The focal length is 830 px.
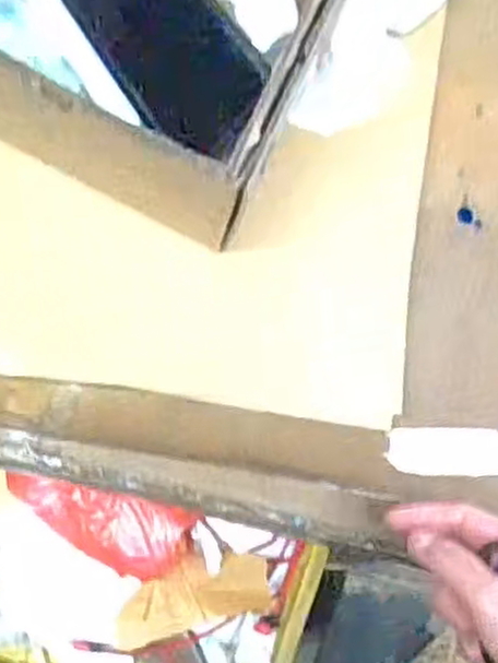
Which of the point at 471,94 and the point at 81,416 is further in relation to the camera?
the point at 471,94

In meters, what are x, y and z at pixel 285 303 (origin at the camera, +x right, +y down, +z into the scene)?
(0.023, -0.015, 0.539)

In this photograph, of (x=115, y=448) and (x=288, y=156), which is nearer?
(x=115, y=448)

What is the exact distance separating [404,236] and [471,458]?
144mm

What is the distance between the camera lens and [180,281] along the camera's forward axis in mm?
533

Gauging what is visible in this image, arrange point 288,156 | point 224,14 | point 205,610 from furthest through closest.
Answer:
point 205,610 → point 288,156 → point 224,14

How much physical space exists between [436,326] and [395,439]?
8.3 cm

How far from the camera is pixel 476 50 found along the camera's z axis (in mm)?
596

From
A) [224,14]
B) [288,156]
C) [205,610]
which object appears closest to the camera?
[224,14]

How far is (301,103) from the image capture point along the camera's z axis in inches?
21.64

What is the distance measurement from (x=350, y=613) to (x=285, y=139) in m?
0.413

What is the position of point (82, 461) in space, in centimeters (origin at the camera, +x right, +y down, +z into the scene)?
(-10.0, 7.8, 48.9)

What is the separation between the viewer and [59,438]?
1.599 feet

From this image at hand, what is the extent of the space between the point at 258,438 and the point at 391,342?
0.102 metres

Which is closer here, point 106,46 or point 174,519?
point 106,46

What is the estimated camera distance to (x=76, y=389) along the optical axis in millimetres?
493

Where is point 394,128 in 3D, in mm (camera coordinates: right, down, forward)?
(90, -120, 561)

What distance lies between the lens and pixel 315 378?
0.526 meters

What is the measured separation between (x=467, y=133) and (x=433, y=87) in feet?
0.121

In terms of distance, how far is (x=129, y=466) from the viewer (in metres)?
0.492

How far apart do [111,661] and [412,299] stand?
0.372 m

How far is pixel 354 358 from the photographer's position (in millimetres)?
528

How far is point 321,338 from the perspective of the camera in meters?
0.535
